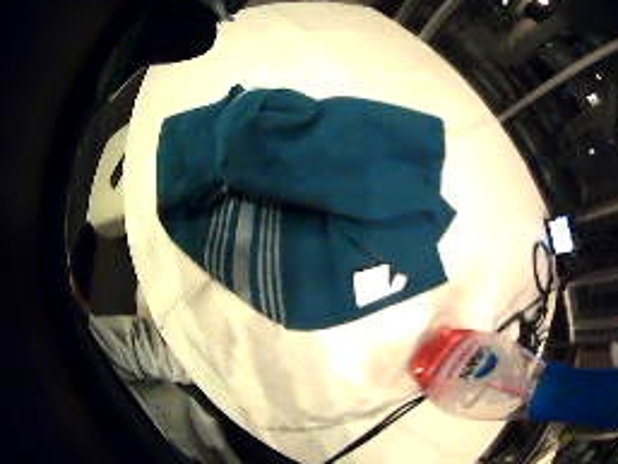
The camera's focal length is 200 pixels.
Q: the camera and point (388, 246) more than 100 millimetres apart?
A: yes
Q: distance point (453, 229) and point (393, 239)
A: approximately 107 millimetres
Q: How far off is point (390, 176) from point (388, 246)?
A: approximately 86 millimetres
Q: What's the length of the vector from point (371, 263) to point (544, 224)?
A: approximately 533 millimetres
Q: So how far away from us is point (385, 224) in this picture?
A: approximately 209 millimetres
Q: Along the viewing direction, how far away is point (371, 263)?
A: approximately 203 millimetres
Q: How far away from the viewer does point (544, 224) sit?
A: approximately 244 millimetres
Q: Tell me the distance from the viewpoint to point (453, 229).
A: approximately 224 millimetres
